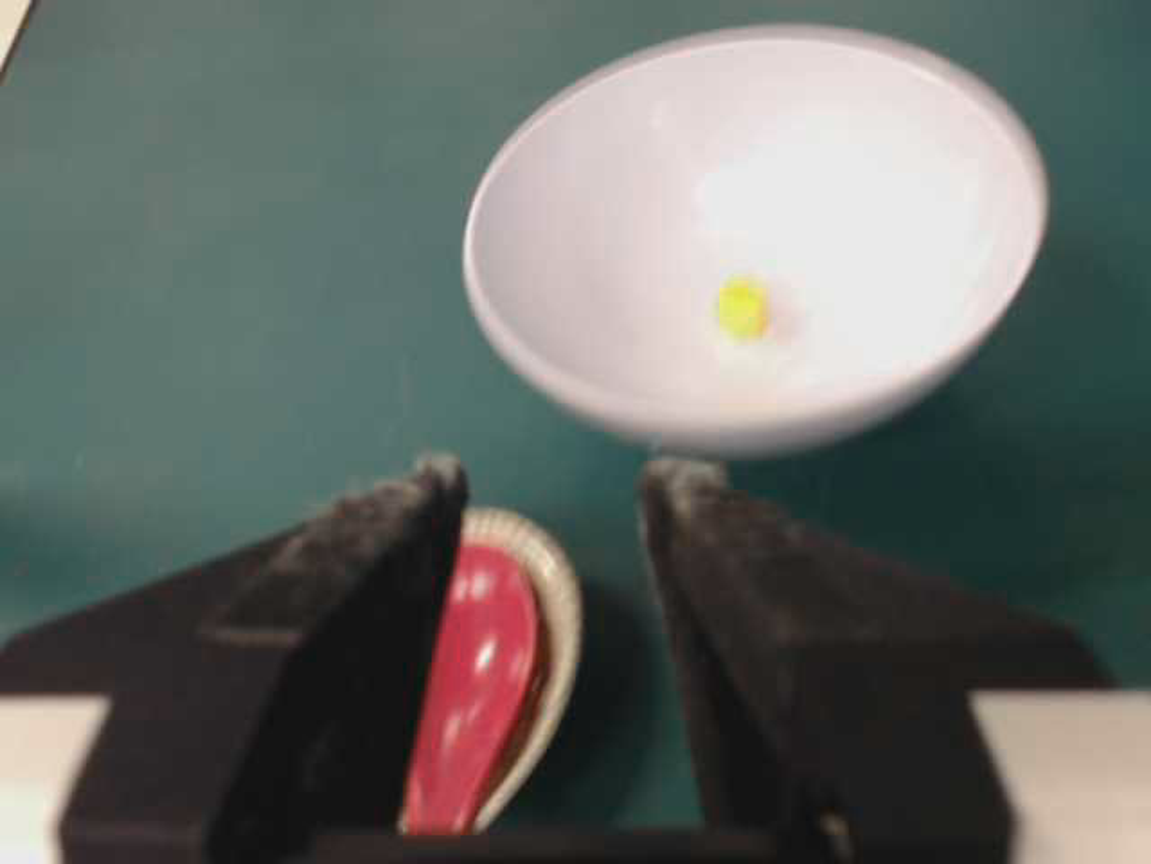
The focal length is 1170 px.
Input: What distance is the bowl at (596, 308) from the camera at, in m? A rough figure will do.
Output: 0.36 m
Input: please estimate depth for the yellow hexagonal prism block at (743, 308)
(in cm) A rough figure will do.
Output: 35 cm
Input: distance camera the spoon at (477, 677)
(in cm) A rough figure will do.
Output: 29 cm
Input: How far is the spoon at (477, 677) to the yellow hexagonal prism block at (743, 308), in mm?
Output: 137 mm
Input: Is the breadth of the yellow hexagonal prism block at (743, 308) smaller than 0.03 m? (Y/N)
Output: Y
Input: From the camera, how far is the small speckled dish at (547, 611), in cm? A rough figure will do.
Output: 30 cm
